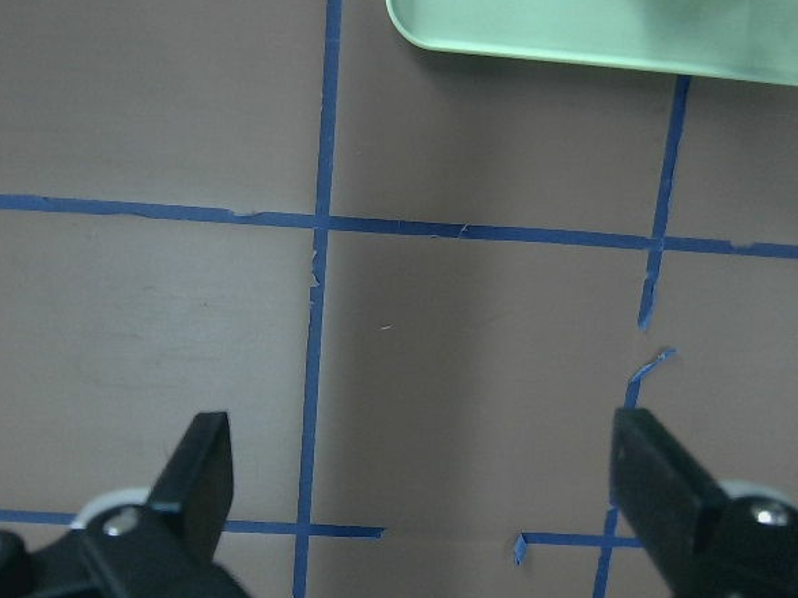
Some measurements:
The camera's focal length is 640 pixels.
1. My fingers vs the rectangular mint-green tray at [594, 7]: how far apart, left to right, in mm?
126 mm to the right, more or less.
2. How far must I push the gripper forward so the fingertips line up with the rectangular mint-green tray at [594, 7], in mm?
297 mm from the fingertips.
